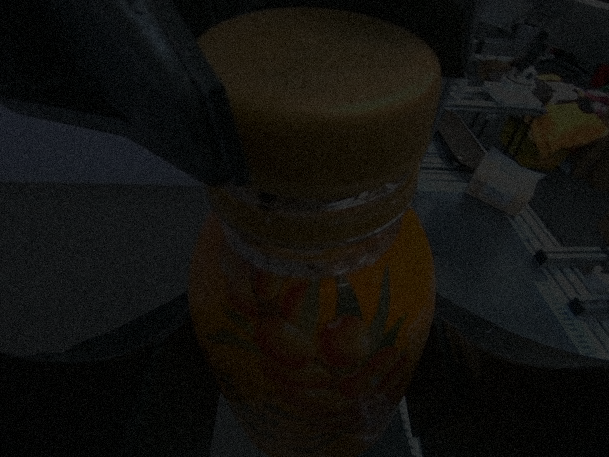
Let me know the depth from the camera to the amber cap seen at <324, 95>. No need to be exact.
5 cm
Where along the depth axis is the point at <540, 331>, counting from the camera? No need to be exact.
66 cm
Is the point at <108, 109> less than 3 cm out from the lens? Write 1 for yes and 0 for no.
0
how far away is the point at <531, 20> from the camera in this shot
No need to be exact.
88 cm
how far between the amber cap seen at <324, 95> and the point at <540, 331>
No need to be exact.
77 cm
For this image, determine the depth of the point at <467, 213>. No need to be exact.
88 cm
